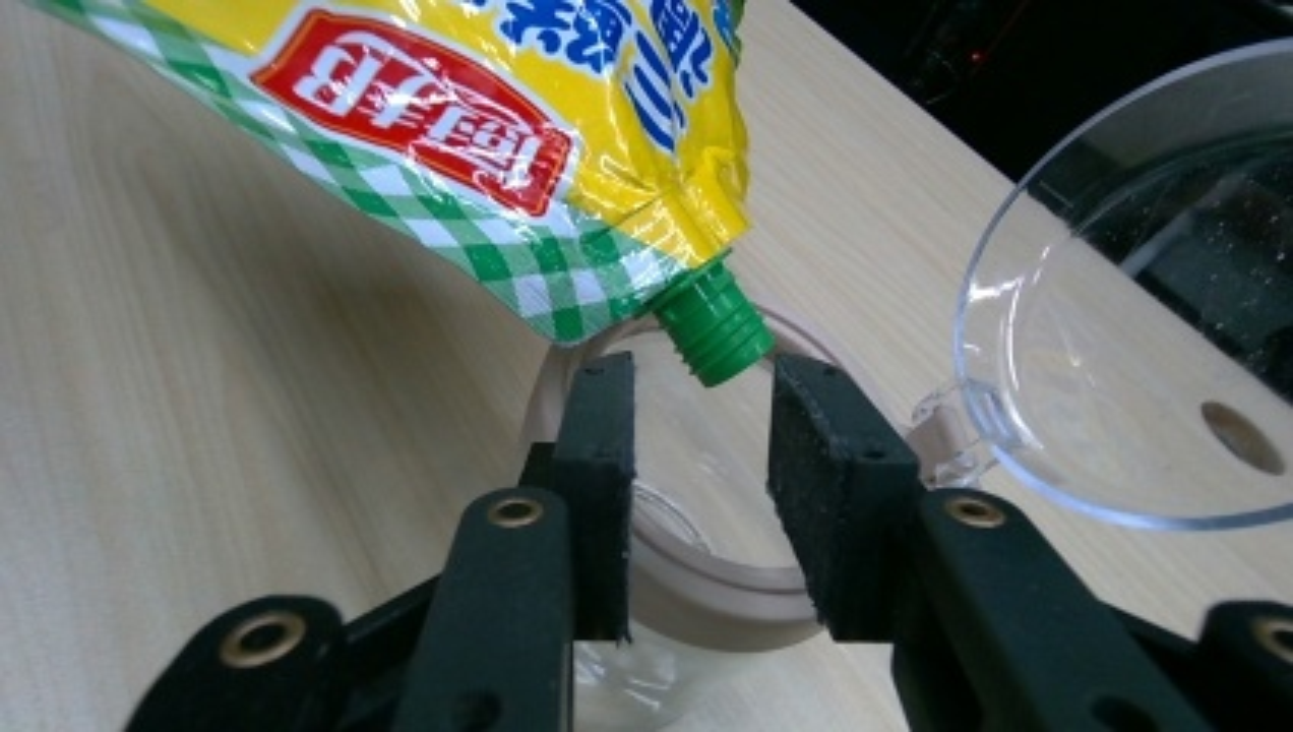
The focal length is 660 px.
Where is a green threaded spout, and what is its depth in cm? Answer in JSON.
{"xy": [709, 327], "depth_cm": 11.0}
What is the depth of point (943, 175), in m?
0.474
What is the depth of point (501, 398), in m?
0.230
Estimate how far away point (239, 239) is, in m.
0.236
